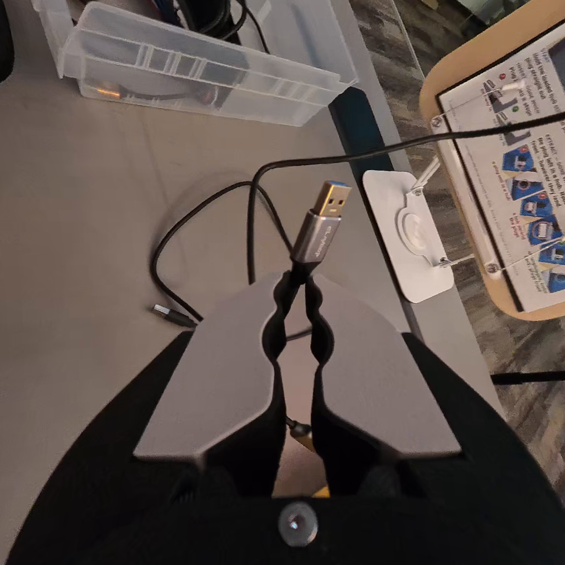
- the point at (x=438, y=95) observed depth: 40.7 cm
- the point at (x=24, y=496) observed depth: 21.7 cm
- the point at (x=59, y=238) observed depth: 27.3 cm
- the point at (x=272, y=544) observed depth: 4.7 cm
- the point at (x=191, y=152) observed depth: 36.4 cm
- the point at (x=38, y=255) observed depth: 26.2 cm
